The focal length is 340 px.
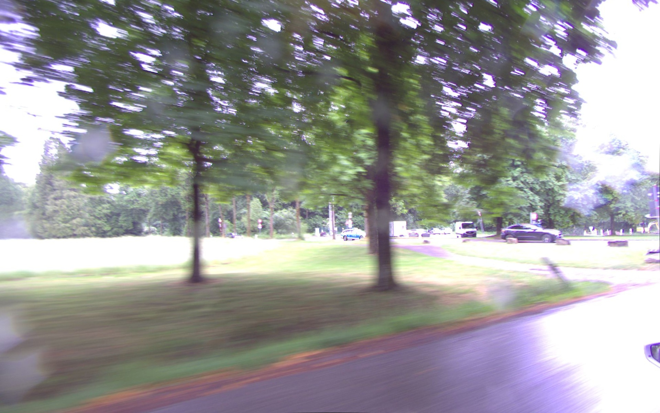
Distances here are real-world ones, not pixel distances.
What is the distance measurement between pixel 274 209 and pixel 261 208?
17.0 ft

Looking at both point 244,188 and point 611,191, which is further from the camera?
point 611,191

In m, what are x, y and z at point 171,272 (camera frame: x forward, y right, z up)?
(14.48, -6.89, -2.60)

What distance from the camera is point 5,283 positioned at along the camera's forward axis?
37.8 ft

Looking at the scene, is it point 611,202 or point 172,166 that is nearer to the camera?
point 172,166

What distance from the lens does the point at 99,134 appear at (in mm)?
9796

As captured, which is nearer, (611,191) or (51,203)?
(611,191)

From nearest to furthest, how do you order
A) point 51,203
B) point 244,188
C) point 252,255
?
1. point 244,188
2. point 252,255
3. point 51,203

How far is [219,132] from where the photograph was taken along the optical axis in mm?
5477

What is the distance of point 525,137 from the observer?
7599 millimetres

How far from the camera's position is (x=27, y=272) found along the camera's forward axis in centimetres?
1337

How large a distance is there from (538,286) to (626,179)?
146 ft

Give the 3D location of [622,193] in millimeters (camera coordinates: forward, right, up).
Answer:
(39449, 33805, 1752)

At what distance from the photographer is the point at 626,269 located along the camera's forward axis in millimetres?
10462

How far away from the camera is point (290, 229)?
6877 cm

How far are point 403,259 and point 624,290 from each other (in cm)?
993

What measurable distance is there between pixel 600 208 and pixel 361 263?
135ft

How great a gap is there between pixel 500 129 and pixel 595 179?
38.2m

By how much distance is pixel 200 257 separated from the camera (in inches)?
400

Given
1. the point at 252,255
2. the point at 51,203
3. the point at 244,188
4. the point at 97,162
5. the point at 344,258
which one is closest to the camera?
the point at 244,188

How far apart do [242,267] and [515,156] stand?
12.3 metres

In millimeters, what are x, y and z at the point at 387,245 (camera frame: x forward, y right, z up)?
(8095, 1328, -827)

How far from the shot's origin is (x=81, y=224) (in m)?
78.7
